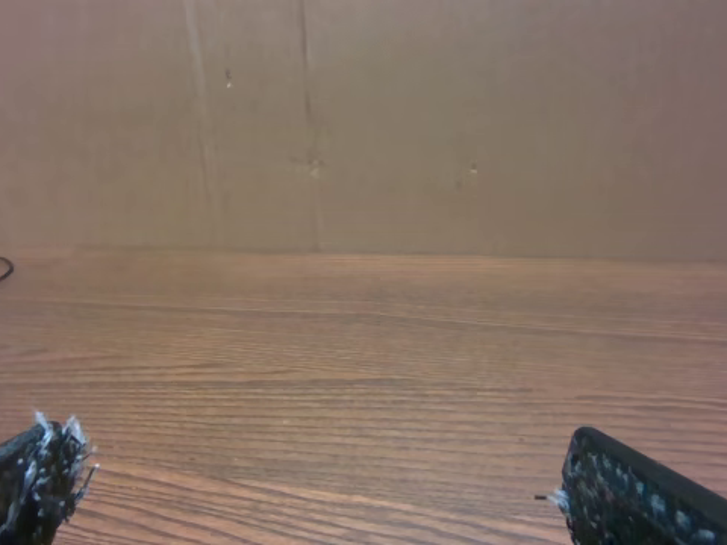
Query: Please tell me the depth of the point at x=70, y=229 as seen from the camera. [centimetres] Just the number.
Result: 70.6
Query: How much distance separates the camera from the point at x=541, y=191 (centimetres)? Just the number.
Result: 58.6
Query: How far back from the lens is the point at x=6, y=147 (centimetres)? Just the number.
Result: 66.4
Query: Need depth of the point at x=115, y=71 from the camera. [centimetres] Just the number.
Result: 59.5
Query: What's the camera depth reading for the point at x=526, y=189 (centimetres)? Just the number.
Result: 58.7
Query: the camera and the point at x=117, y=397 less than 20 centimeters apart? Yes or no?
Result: No.
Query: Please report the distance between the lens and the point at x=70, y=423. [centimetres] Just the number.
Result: 36.6
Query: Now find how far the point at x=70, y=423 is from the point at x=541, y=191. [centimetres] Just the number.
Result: 53.1
